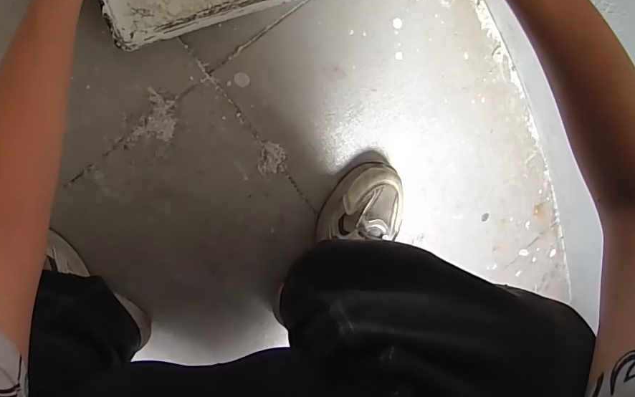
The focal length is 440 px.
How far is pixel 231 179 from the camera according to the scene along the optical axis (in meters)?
0.555

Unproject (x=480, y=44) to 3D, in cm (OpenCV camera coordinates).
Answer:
(24.4, -20.0, 56.9)

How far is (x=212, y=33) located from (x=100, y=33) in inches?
5.05

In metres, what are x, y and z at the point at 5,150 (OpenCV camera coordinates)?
(-0.207, -0.029, 0.241)

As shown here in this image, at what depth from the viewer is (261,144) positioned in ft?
1.783

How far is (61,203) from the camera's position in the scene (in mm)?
512

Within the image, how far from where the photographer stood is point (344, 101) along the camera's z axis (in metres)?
0.551

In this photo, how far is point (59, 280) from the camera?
468mm

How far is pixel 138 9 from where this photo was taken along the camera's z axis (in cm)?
41.0

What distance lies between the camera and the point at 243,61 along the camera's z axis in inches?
19.29

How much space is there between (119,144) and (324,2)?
303 millimetres

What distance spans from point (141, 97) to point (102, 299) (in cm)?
27.5

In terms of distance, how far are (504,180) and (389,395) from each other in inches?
21.89

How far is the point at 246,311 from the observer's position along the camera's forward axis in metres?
0.678

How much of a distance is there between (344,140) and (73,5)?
1.211ft

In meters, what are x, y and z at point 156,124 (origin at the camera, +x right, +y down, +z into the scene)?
(-0.190, -0.088, 0.495)

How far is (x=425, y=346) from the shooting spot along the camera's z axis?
0.761ft
